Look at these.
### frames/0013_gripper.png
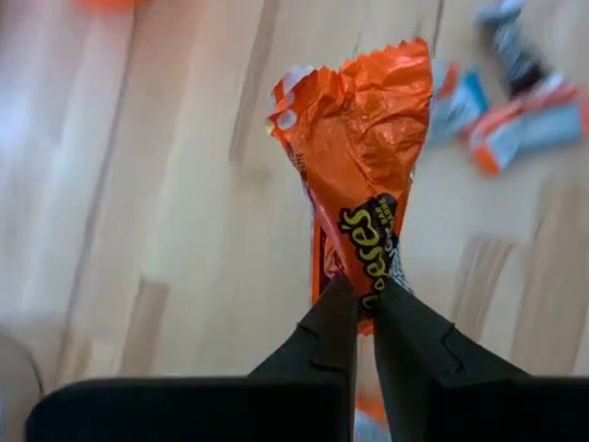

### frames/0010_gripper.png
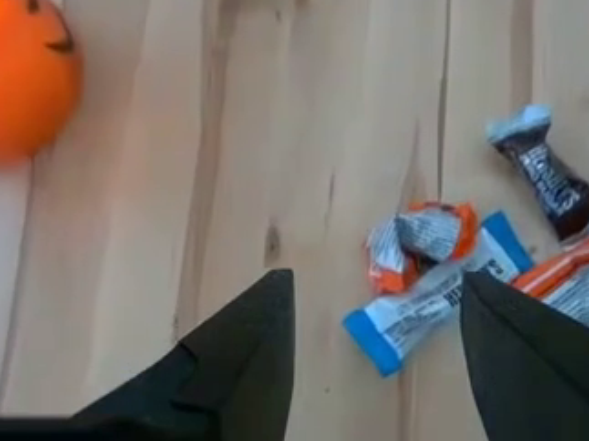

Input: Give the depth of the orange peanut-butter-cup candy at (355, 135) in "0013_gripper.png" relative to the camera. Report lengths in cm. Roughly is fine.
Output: 9 centimetres
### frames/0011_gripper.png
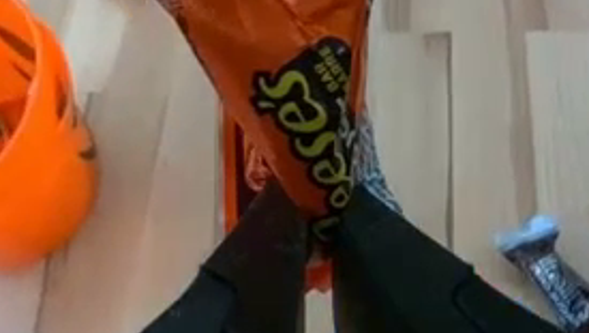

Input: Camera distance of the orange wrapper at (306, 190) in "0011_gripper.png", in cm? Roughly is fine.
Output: 9 centimetres
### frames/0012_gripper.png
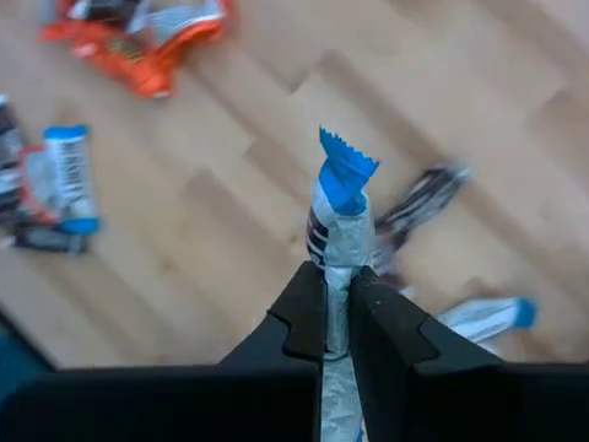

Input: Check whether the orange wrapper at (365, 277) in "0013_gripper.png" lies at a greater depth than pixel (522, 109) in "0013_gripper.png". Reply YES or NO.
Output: NO
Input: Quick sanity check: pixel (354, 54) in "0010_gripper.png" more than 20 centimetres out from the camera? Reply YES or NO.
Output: YES
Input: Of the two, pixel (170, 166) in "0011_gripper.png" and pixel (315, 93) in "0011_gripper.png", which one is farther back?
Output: pixel (170, 166) in "0011_gripper.png"
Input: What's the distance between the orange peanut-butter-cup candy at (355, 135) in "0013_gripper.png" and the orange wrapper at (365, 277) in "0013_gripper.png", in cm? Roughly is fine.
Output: 3 centimetres
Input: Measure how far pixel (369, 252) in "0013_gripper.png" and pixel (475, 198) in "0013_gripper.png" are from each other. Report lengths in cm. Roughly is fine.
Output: 20 centimetres
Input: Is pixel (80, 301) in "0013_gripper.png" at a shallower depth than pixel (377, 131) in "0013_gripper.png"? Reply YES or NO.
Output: NO
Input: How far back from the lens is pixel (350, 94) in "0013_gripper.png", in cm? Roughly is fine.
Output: 9 centimetres
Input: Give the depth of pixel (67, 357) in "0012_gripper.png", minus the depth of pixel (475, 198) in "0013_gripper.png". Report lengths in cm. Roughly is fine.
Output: 14 centimetres
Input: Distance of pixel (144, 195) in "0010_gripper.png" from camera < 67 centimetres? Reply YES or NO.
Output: YES
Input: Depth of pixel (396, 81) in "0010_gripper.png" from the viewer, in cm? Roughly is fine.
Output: 31 centimetres
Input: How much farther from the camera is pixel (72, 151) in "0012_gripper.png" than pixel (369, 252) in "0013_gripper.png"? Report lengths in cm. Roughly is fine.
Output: 25 centimetres
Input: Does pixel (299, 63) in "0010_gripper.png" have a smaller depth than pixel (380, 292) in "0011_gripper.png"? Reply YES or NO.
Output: NO
